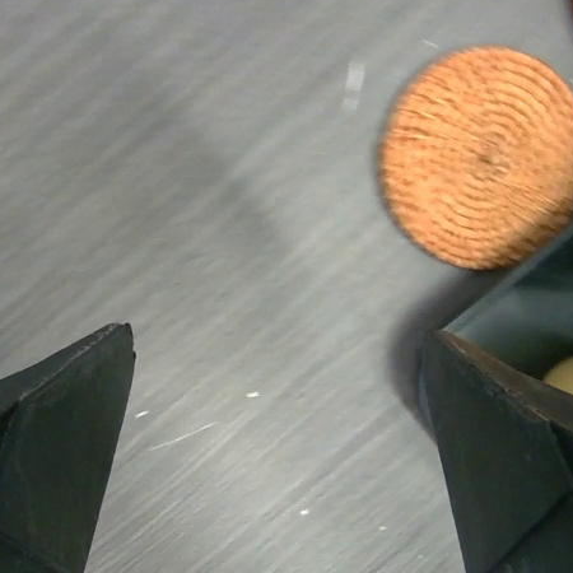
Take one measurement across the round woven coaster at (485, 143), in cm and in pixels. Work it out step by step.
Physical size ~ 10.7 cm
Opposite edges: (407, 234), (561, 80)
Apparent size = sqrt((561 - 407)**2 + (234 - 80)**2) = 218 px
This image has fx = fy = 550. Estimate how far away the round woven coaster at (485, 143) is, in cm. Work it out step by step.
Distance from the camera = focal length * physical size / apparent size = 550 * 10.7 / 218 = 27.0 cm
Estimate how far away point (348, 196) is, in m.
0.269
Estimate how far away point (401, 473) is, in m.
0.298
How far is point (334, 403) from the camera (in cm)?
28.6
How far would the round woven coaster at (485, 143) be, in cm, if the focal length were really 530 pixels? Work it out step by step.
Distance from the camera = focal length * physical size / apparent size = 530 * 10.7 / 218 = 26.0 cm
